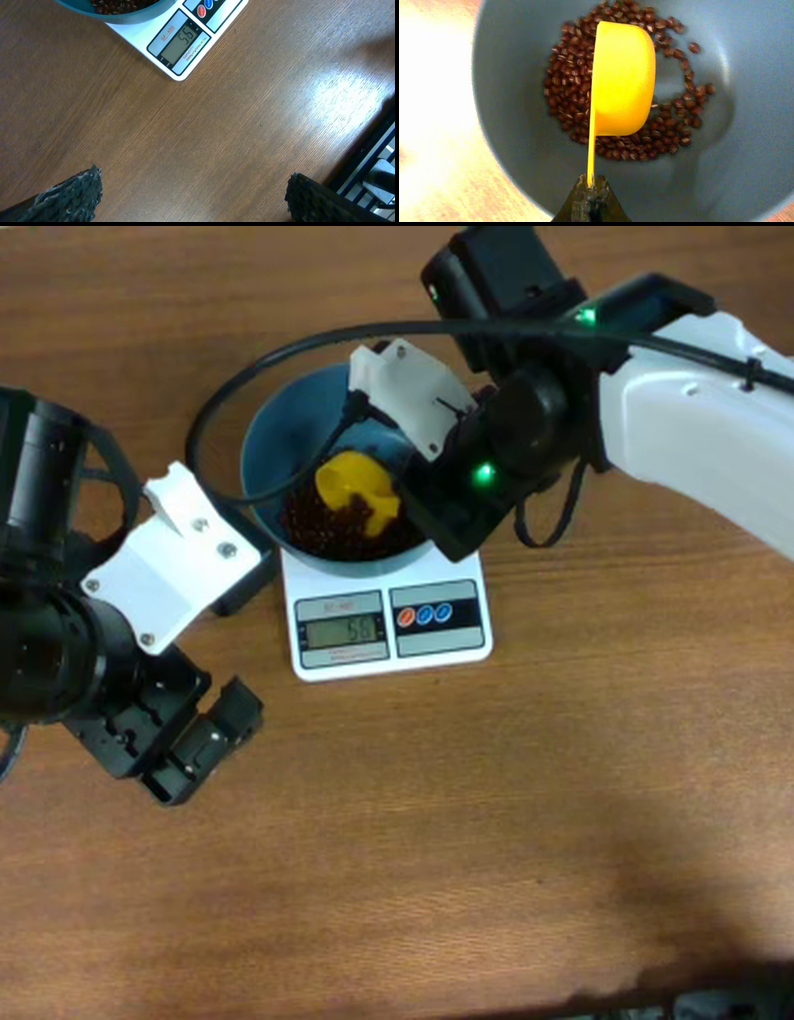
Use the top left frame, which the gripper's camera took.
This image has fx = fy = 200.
Would you say the dark rack seen at column 360, row 165 is less than 70 cm from the gripper's fingertips?
[a] No [b] Yes
-> [b]
